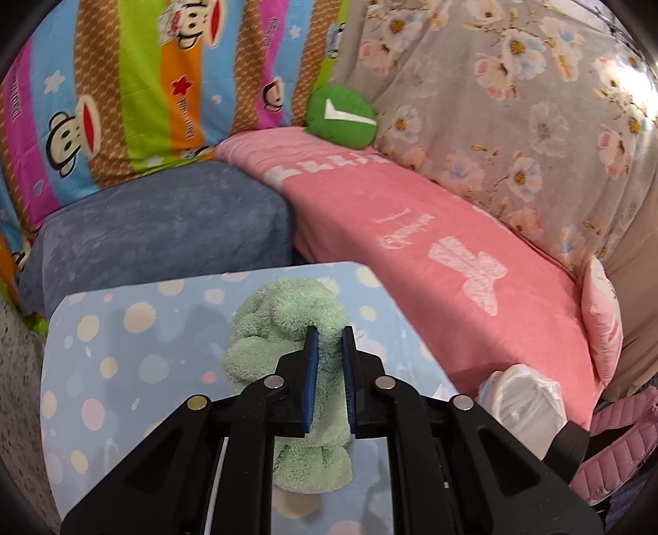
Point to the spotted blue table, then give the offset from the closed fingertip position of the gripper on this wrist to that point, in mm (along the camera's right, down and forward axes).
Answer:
[123,362], offset (-293, 101, 122)

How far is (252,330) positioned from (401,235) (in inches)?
20.33

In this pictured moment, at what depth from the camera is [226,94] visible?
645 millimetres

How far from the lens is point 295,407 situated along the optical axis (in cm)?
6.7

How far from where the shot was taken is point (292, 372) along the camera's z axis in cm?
8.4

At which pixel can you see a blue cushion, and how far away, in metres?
[156, 231], 0.472 metres

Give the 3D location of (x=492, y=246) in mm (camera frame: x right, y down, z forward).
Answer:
(531, -69, 702)

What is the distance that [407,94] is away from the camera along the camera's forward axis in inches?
34.86

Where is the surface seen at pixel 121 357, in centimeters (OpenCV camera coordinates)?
(-30.2, 13.0, 25.6)

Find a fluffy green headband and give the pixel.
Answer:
(284,329)

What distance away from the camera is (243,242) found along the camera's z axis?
2.081 feet

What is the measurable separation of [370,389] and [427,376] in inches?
14.07

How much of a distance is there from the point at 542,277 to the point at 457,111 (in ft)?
2.351

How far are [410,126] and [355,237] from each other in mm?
737

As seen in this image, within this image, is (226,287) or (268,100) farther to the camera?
(268,100)

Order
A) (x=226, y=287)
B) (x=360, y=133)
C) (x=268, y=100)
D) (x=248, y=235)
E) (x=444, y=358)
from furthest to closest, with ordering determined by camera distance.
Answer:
1. (x=360, y=133)
2. (x=268, y=100)
3. (x=248, y=235)
4. (x=444, y=358)
5. (x=226, y=287)

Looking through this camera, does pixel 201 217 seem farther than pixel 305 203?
No

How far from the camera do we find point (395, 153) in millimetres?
1096

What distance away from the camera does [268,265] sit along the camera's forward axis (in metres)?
0.770

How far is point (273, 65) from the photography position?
0.693 m
